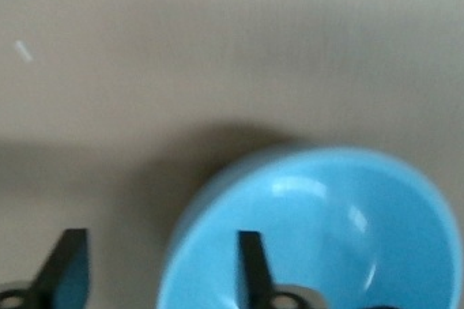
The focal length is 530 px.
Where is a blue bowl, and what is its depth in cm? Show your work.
Pixel: (354, 223)
Edges: (158, 298), (453, 217)
Span in pixels = √((453 − 158)² + (298 − 217)²) = 306 px
Actual span ≈ 13.0 cm
Distance = focal length × actual span ÷ span in pixels = 530 × 13.0 ÷ 306 = 22.5 cm
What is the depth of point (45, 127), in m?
0.22
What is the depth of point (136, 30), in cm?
22.2
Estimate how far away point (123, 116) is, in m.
0.23
